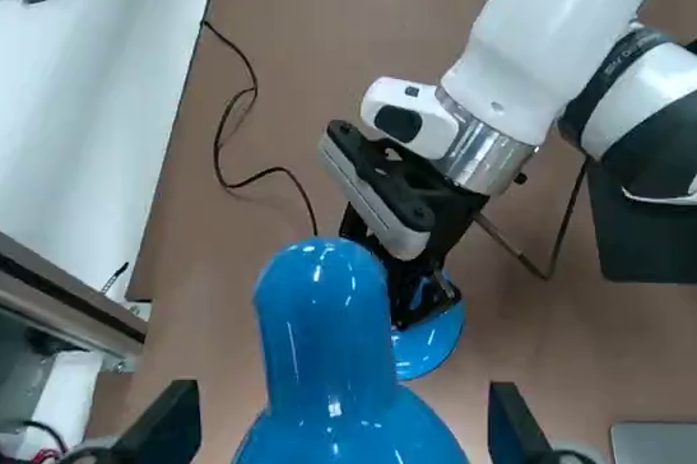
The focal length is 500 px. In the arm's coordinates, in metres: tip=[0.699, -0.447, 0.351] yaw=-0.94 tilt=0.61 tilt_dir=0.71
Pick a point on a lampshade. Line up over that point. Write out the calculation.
Lampshade: pixel (347, 426)
Going straight down, the gripper lands at: (346, 389)
Gap right in the image ≈ 0.002 m
Gap up in the image ≈ -0.011 m
Image right, in the arm's axes = (cos(yaw), sin(yaw)) = (cos(-0.94), sin(-0.94)) = (0.590, -0.808)
Image up, in the arm's axes = (-sin(yaw), cos(yaw)) = (0.808, 0.590)
Move = gap right * image right + gap up * image up = 0.002 * (0.590, -0.808) + (-0.011) * (0.808, 0.590) = (-0.008, -0.008) m
Goal = tip + move = (0.699, -0.447) + (-0.008, -0.008) = (0.691, -0.455) m
Length of the move = sqrt((-0.008)^2 + (-0.008)^2) = 0.011 m
Lined up already (within 0.02 m)? 0.011 < 0.02, so yes
